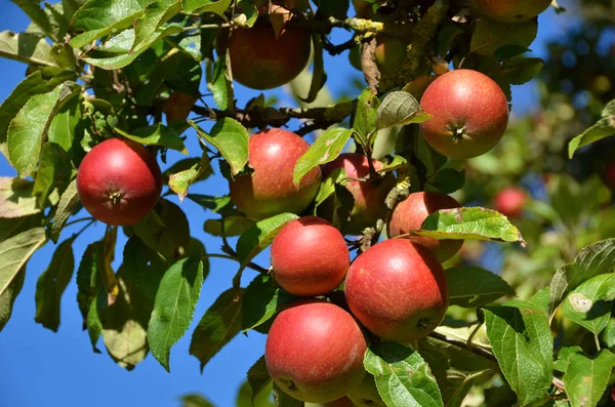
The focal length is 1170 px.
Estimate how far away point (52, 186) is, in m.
0.940
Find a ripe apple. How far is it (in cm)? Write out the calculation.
Location: (315, 352)
Endpoints: (290, 307), (340, 397)
Span in the image = √((340 - 290)² + (397 - 307)²) = 103 px
Physical span ≈ 7.1 cm
Depth = focal length · physical span / span in the image = 1170 · 7.1 / 103 = 80.7 cm
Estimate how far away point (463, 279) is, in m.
0.911
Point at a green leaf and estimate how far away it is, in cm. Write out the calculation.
Location: (469, 226)
Endpoints: (411, 232), (518, 230)
Span in the image = √((518 - 411)² + (232 - 230)²) = 107 px
Physical span ≈ 7.2 cm
Depth = focal length · physical span / span in the image = 1170 · 7.2 / 107 = 78.7 cm
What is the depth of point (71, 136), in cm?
94.7
